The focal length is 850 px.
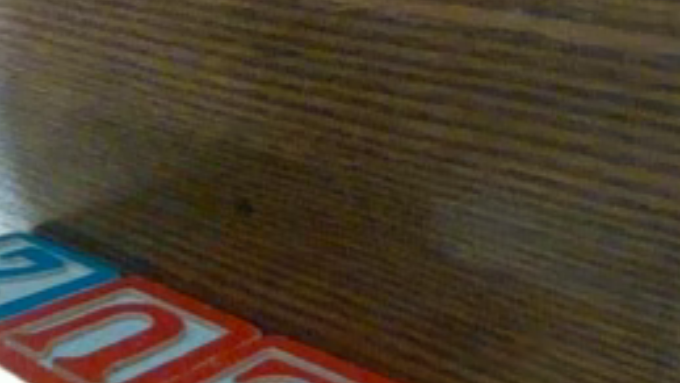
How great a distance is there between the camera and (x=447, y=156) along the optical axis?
9.7 cm

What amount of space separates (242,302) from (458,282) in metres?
0.039

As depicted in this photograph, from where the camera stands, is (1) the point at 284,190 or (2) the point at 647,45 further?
(1) the point at 284,190

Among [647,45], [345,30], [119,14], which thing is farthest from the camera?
[119,14]

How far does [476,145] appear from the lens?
0.094 metres

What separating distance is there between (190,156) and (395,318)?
40 millimetres

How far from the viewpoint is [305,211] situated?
113 mm

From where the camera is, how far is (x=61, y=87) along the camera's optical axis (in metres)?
0.142

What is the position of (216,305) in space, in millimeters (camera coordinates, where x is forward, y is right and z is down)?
(129, -19, 18)

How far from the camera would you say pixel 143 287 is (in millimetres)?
135

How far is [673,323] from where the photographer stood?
8.4 centimetres

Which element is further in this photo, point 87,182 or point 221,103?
point 87,182

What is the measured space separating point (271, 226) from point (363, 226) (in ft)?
0.053

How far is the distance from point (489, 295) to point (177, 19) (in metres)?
0.058

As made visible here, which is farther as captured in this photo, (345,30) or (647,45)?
(345,30)

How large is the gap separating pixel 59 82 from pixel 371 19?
0.209 ft

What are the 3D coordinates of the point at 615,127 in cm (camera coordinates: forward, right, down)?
(8.4, 2.7, -0.6)

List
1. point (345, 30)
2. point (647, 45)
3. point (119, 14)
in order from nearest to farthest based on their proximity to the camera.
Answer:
1. point (647, 45)
2. point (345, 30)
3. point (119, 14)

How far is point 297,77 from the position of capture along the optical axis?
10.9cm

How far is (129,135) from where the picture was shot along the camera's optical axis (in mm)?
133

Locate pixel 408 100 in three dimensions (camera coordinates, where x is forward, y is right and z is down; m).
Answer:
(0.099, 0.008, -0.010)

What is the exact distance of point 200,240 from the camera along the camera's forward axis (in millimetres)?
128
